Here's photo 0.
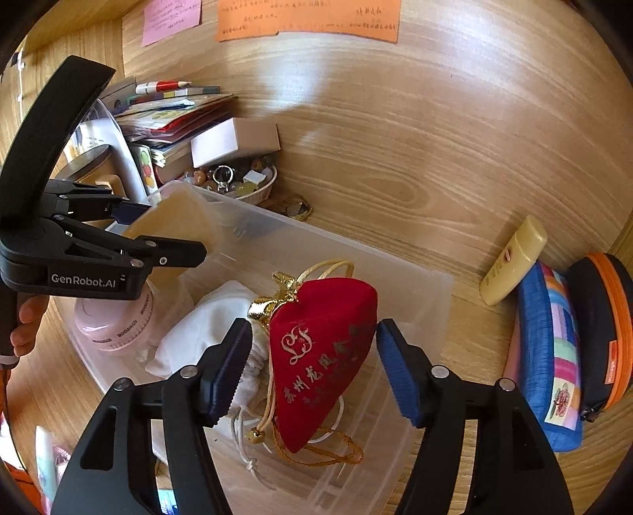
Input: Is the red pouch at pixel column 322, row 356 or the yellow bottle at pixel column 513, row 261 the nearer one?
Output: red pouch
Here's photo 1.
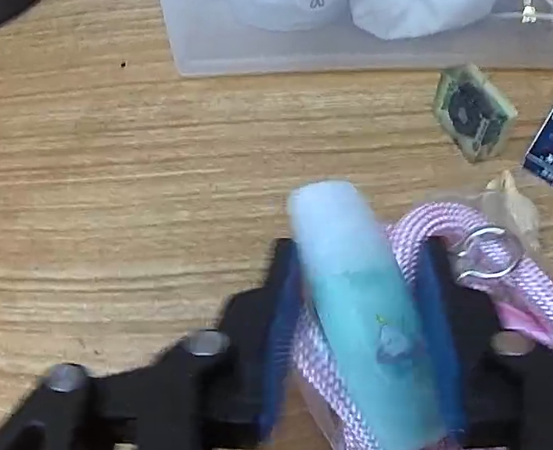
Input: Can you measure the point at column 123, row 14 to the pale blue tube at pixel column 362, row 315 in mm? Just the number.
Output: 219
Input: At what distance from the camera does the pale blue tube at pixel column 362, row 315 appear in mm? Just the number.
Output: 107
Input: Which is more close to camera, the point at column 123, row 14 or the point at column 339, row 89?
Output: point at column 339, row 89
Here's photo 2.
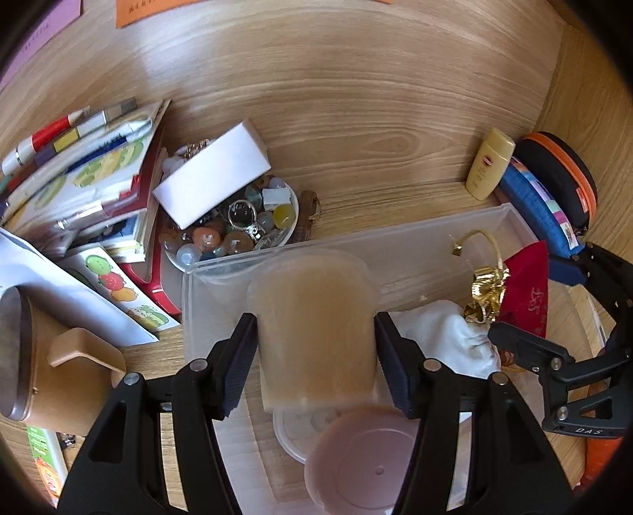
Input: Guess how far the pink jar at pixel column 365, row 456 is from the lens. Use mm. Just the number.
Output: 72
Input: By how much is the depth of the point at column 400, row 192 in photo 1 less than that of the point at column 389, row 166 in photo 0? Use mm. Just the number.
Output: 49
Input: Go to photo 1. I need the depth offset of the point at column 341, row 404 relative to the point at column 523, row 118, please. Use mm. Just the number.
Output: -83
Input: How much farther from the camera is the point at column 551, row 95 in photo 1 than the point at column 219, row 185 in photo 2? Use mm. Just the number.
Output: 70
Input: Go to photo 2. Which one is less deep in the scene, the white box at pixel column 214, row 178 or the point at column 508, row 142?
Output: white box at pixel column 214, row 178
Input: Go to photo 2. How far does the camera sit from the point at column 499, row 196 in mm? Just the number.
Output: 273
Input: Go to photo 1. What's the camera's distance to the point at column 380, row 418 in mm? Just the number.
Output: 101
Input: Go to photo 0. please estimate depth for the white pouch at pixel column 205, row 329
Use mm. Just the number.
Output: 126
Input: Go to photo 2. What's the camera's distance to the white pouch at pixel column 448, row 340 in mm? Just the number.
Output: 116
